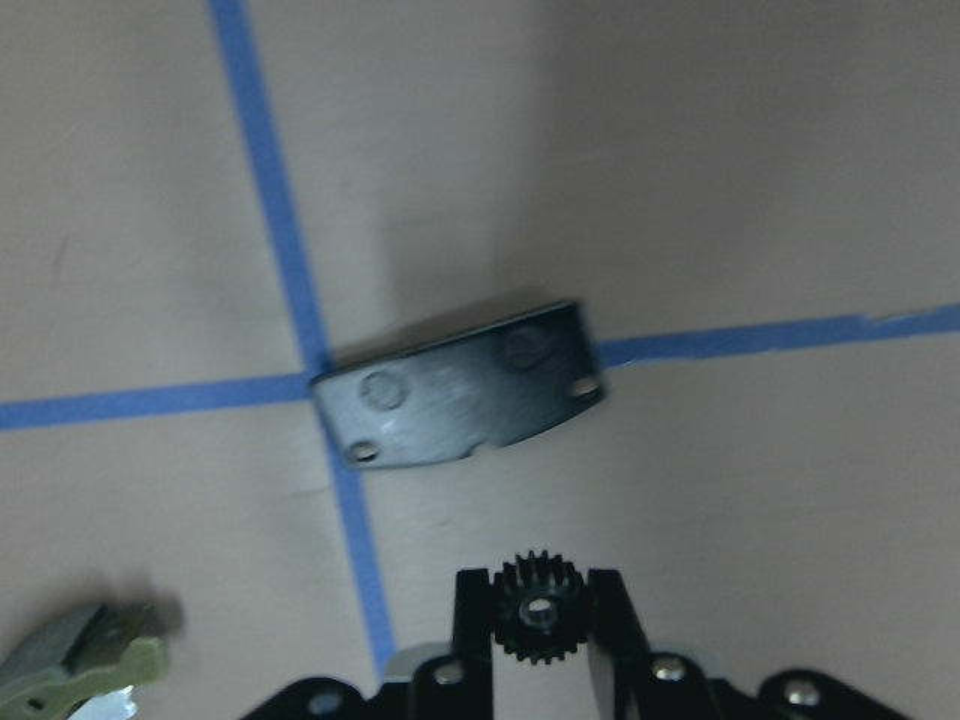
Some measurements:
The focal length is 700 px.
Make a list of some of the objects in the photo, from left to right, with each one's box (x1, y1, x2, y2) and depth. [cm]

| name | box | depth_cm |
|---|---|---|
| green plastic part | [0, 604, 168, 720] | 23.2 |
| black metal plate | [314, 302, 604, 468] | 21.4 |

